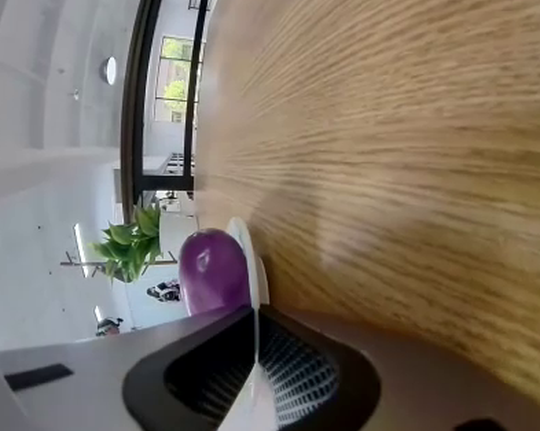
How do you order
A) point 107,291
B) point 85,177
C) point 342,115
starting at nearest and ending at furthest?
point 342,115
point 85,177
point 107,291

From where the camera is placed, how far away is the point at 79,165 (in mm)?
3435

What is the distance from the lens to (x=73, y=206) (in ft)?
11.641

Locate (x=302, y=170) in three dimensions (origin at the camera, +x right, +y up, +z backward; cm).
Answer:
(1.5, 2.1, -9.5)

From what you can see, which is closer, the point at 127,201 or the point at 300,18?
the point at 300,18

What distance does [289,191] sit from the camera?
0.349 feet

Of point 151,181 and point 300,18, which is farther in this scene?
point 151,181

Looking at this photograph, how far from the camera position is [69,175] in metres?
3.310

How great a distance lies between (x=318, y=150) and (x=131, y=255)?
473mm

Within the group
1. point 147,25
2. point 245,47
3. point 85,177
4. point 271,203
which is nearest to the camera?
point 271,203

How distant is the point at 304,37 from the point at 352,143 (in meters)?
0.069

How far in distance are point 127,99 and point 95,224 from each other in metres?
4.962

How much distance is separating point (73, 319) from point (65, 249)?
1628mm

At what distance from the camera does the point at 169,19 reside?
4.295 meters

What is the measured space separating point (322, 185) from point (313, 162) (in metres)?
0.012

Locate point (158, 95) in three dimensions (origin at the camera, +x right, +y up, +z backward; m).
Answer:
(-3.265, 3.559, -5.086)

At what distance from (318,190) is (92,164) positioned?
539.7 cm

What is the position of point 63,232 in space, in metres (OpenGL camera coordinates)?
(-4.494, -0.438, -3.346)

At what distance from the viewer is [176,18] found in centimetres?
432.9

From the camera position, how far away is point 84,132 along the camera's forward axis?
362.0 centimetres

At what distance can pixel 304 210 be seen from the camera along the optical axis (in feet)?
0.311

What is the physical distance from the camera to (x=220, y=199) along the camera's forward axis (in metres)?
0.261

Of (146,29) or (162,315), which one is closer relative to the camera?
(146,29)
